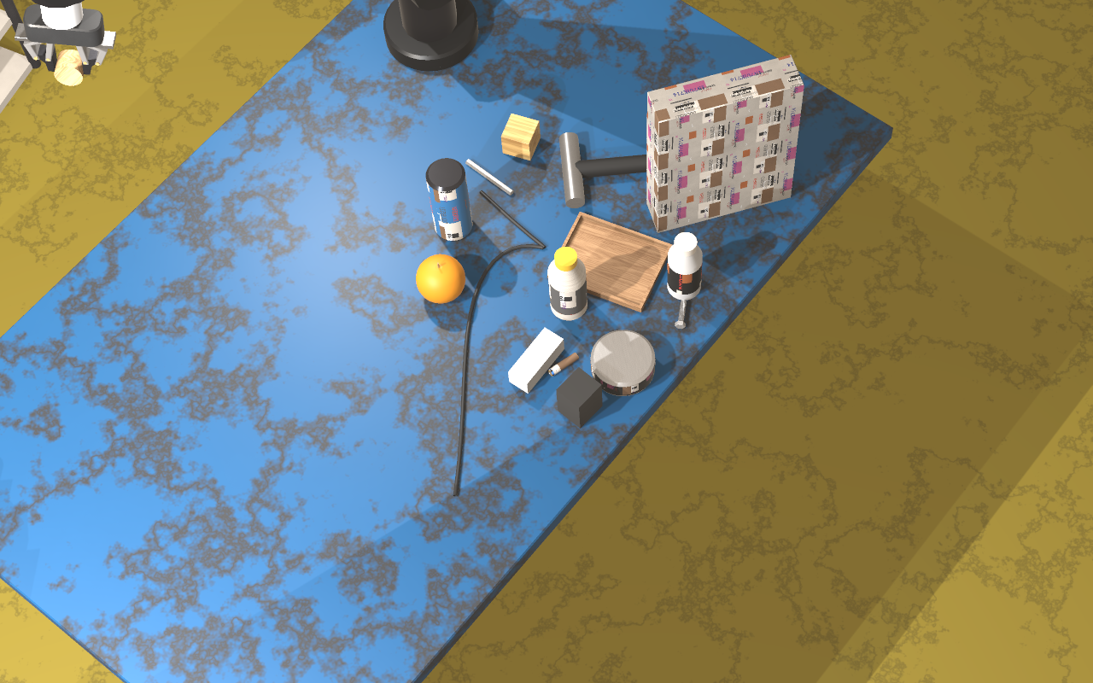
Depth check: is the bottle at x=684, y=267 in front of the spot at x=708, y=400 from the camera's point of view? yes
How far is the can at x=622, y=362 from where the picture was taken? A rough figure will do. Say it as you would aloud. two hundred fifty-eight centimetres
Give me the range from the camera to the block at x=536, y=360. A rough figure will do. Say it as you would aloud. two hundred sixty centimetres
